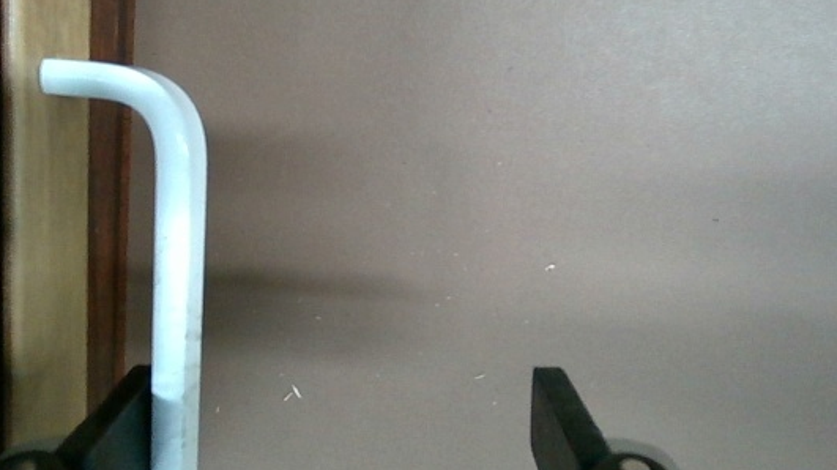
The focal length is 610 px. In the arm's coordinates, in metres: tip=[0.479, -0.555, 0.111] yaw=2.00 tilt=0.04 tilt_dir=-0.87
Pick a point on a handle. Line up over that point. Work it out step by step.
Handle: at (177, 257)
Where the gripper would land: (377, 277)
Gap right in the image ≈ -0.032 m
Gap up in the image ≈ 0.048 m
Image right, in the arm's axes = (cos(yaw), sin(yaw)) = (cos(2.00), sin(2.00)) = (-0.416, 0.909)
Image up, in the arm's axes = (-sin(yaw), cos(yaw)) = (-0.909, -0.416)
Move = gap right × image right + gap up × image up = -0.032 × (-0.416, 0.909) + 0.048 × (-0.909, -0.416) = (-0.030, -0.049) m
New position = tip + move = (0.479, -0.555) + (-0.030, -0.049) = (0.449, -0.604) m
Distance to move = √((-0.030)² + (-0.049)²) = 0.057 m
Lined up to begin with (within 0.02 m)? 0.057 ≥ 0.02, so no
